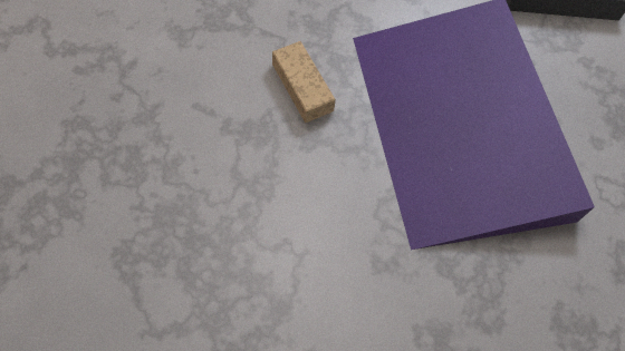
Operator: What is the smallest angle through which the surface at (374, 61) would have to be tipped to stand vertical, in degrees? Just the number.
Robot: 77
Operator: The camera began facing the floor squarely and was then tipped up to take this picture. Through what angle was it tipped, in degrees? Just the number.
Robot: 24
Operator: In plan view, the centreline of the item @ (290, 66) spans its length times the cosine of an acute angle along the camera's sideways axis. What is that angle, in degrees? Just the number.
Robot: 64
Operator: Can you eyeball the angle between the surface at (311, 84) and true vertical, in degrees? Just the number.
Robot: 90
